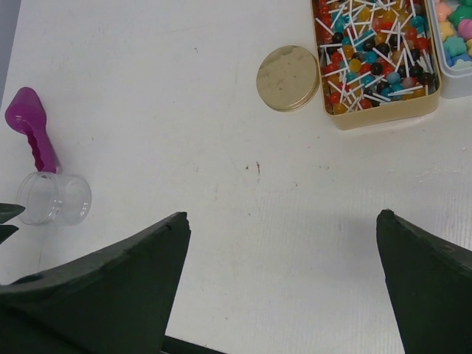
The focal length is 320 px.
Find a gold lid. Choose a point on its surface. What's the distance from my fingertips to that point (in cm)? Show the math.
Where the fingertips would meet: pixel (281, 218), depth ≈ 14.9 cm
Gold lid: pixel (287, 80), depth ≈ 39.5 cm
Ahead = object depth − fingertip depth = 39.5 − 14.9 = 24.6 cm
Right of the fingertips ≈ 0.4 cm
Down from the fingertips ≈ -14.1 cm
Distance = √(ahead² + right² + down²) = √(24.6² + 0.4² + (-14.1)²) = 28.4 cm
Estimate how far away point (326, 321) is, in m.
0.348
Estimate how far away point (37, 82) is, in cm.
61.4
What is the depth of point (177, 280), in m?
0.135
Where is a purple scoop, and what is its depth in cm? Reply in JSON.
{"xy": [26, 118], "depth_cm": 56.1}
